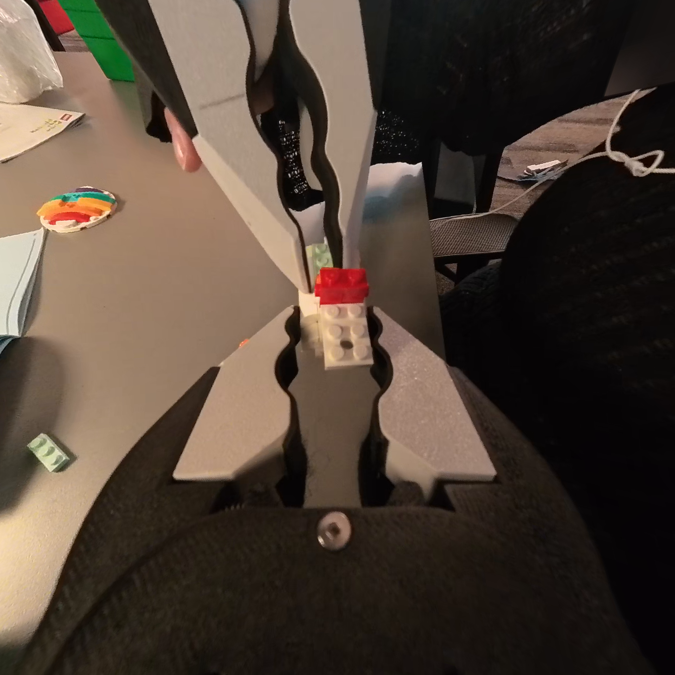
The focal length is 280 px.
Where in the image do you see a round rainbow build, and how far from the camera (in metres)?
[78, 212], 0.257 metres

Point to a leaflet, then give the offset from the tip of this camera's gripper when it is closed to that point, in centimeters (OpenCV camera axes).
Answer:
(33, 128), offset (-38.9, -25.3, 21.0)

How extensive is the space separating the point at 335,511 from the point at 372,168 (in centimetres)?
34.5

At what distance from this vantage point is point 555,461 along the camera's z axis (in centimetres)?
16.9

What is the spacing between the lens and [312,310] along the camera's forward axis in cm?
12.2

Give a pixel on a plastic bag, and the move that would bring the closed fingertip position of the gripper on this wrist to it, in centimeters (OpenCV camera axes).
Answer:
(21, 55), offset (-41.2, -35.4, 21.8)

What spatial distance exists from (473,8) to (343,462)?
31.8cm

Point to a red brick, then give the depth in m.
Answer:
[341, 287], 0.095 m

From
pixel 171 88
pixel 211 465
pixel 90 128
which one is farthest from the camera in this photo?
pixel 90 128

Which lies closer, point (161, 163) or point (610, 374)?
point (610, 374)

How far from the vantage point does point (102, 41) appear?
0.414m

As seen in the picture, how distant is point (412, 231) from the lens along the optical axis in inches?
10.13

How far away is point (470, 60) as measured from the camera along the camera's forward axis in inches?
8.67

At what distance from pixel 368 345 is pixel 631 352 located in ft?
0.431

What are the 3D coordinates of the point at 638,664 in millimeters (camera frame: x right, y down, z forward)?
(42, 46, 40)

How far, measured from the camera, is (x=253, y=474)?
6.4cm

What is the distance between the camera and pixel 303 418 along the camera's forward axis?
166 mm

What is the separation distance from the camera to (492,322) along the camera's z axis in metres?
0.239

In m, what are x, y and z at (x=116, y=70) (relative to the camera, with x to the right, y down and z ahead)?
(-0.347, -0.420, 0.445)

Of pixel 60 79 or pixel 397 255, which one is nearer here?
pixel 397 255

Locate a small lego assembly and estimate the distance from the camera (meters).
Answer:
(345, 328), 0.098 meters

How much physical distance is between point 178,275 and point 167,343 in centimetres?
6.5
